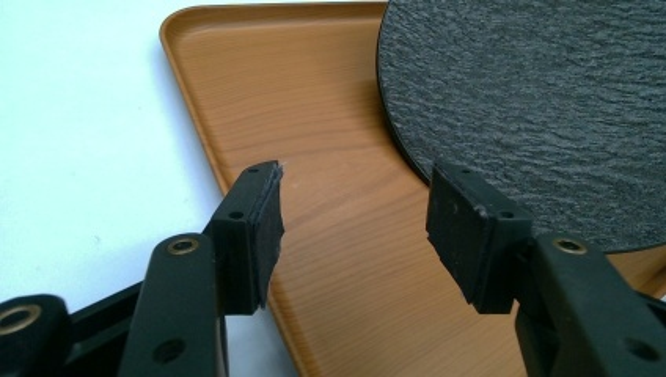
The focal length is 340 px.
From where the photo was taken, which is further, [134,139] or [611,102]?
[611,102]

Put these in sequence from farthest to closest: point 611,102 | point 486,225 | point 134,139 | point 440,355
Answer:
point 611,102
point 134,139
point 440,355
point 486,225

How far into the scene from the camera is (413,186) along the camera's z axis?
187mm

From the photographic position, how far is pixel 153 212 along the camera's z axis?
144 millimetres

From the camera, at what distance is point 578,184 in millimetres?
175

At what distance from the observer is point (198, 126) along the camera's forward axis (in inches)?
6.45

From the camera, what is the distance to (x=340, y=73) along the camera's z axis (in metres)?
0.230

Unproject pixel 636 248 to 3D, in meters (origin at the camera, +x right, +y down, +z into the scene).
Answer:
(0.150, 0.030, 0.167)

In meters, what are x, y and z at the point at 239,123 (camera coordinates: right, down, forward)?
(-0.050, -0.035, 0.183)

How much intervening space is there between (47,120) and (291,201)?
0.119 m

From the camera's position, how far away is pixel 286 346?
4.60 inches

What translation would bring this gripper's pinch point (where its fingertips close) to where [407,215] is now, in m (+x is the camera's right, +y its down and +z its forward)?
(0.028, 0.012, 0.063)

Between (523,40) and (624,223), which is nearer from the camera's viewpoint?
(624,223)

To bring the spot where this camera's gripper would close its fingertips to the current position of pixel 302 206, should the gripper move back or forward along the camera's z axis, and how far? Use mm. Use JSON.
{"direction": "forward", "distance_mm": 51}

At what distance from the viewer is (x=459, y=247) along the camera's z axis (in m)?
0.087

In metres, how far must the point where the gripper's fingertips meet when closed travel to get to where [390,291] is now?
0.058

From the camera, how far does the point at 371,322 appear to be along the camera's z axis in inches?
5.45

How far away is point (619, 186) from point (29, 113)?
29.0 centimetres

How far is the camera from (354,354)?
13.0cm

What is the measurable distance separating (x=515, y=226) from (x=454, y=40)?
163 millimetres

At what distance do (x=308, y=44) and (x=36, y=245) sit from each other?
192 mm

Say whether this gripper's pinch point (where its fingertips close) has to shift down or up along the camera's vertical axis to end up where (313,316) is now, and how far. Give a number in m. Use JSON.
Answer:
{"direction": "down", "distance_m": 0.048}

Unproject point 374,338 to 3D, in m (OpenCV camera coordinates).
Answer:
(0.016, 0.060, 0.135)

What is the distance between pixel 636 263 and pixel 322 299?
0.188 meters

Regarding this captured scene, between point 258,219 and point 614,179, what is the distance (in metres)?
0.189

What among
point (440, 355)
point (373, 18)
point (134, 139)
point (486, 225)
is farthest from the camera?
point (373, 18)

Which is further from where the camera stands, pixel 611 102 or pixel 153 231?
pixel 611 102
